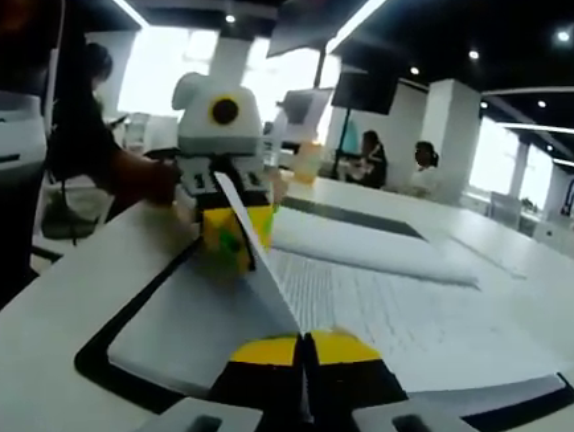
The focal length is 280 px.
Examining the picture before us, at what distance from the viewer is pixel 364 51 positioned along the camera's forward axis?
4.049 meters

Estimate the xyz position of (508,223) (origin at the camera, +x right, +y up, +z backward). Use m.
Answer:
(2.283, -0.111, -2.244)

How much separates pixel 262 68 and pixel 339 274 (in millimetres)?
4791

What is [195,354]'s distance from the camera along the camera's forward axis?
0.425ft

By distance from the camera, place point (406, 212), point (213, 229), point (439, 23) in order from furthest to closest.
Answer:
point (439, 23), point (406, 212), point (213, 229)

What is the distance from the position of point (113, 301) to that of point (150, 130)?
14.928 ft

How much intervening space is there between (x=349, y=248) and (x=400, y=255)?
0.234ft

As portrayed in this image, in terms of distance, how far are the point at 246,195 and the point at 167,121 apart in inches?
181.72

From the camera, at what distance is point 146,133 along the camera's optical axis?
12.092 ft

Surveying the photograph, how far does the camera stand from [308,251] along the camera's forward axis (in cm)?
29.8

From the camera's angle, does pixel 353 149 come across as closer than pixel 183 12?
Yes

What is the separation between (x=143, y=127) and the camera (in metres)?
3.560

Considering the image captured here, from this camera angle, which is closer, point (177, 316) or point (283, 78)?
point (177, 316)

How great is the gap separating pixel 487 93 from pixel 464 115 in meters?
0.735

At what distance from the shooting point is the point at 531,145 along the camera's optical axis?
168.85 inches

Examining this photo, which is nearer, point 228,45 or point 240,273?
point 240,273

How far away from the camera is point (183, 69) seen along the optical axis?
13.620 ft

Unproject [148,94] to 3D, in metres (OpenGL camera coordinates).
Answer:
(-2.471, 2.081, -4.178)

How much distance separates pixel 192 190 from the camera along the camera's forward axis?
0.230 metres

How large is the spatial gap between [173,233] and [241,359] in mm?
209

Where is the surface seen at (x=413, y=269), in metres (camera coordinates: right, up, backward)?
(0.143, -0.063, -0.293)

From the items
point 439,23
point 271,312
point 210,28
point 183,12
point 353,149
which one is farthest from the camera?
point 210,28

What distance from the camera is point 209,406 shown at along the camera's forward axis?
0.218 ft
